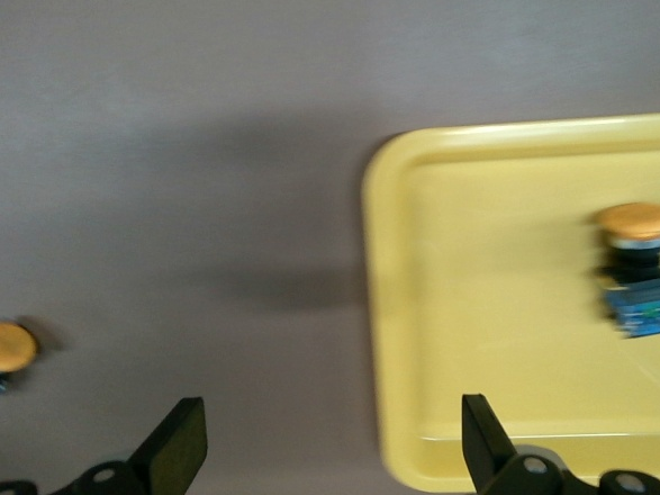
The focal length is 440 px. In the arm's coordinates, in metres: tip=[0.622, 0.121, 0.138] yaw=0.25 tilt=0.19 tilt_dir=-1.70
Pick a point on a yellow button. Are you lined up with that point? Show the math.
Yellow button: pixel (18, 344)
Going straight down, the gripper lands at: (359, 271)
Gap right in the picture ≈ -0.250 m
Gap up in the picture ≈ -0.053 m
Picture right, in the arm's axes = (cos(yaw), sin(yaw)) = (cos(0.25), sin(0.25)) = (0.969, 0.247)
Picture up, in the arm's axes = (-sin(yaw), cos(yaw)) = (-0.247, 0.969)
Move = gap right × picture right + gap up × picture up = -0.250 × (0.969, 0.247) + (-0.053) × (-0.247, 0.969) = (-0.229, -0.113) m
Goal = tip + move = (0.622, 0.121) + (-0.229, -0.113) = (0.393, 0.008) m
Length of the move = √((-0.229)² + (-0.113)²) = 0.255 m
Lined up (within 0.02 m)? 0.255 ≥ 0.02, so no
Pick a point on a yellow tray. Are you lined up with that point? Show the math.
Yellow tray: pixel (484, 248)
Going straight down, the gripper lands at: (359, 271)
Gap right in the picture ≈ 0.084 m
Gap up in the picture ≈ 0.017 m
Picture right, in the arm's axes = (cos(yaw), sin(yaw)) = (cos(0.25), sin(0.25)) = (0.969, 0.247)
Picture up, in the arm's axes = (-sin(yaw), cos(yaw)) = (-0.247, 0.969)
Move = gap right × picture right + gap up × picture up = 0.084 × (0.969, 0.247) + 0.017 × (-0.247, 0.969) = (0.077, 0.037) m
Goal = tip + move = (0.622, 0.121) + (0.077, 0.037) = (0.699, 0.158) m
Length of the move = √(0.077² + 0.037²) = 0.085 m
Lined up (within 0.02 m)? 0.085 ≥ 0.02, so no
